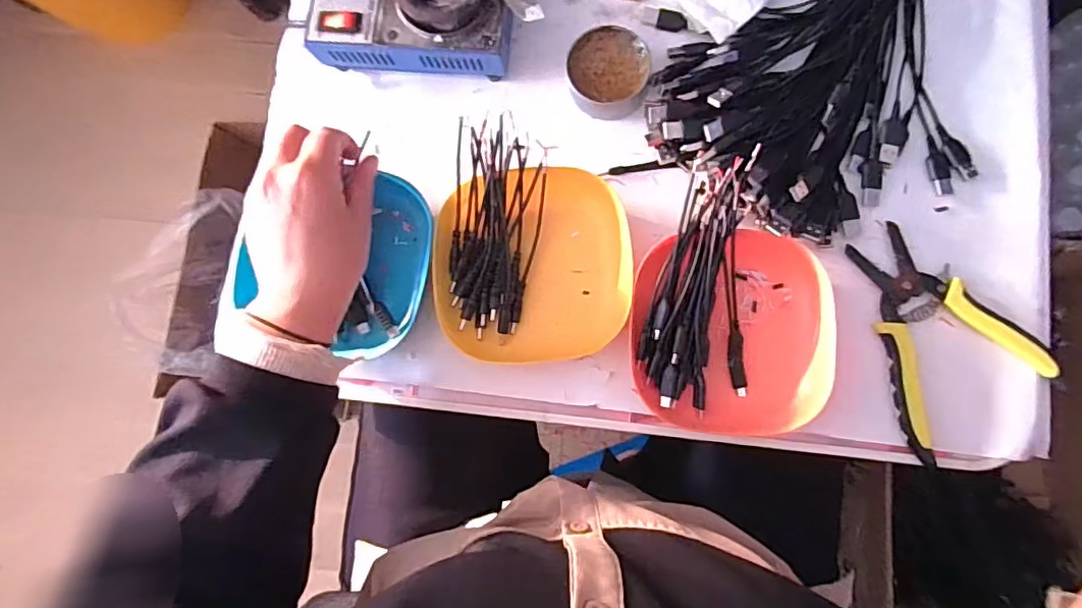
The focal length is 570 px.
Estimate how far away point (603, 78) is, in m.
0.43
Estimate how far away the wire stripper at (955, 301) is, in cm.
40.9
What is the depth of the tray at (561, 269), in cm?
42.4
